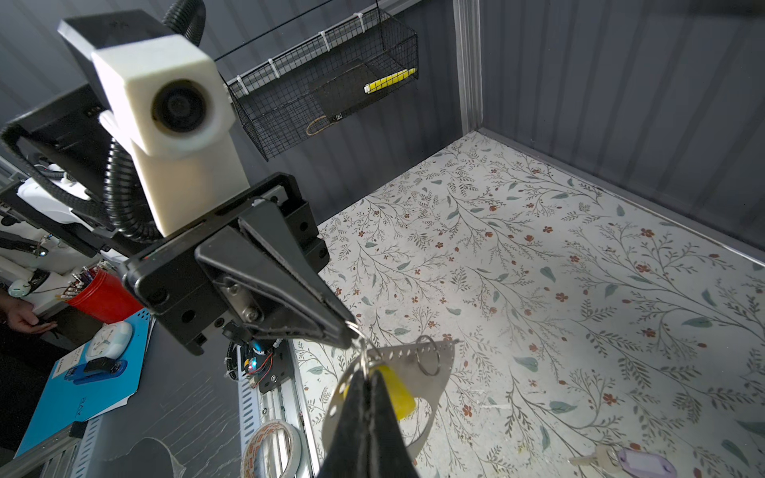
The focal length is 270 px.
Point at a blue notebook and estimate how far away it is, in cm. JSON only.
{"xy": [75, 397], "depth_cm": 65.5}
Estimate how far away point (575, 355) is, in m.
0.39
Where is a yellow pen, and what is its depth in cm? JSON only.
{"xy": [397, 77], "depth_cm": 54.7}
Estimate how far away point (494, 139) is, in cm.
77.5
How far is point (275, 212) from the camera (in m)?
0.14
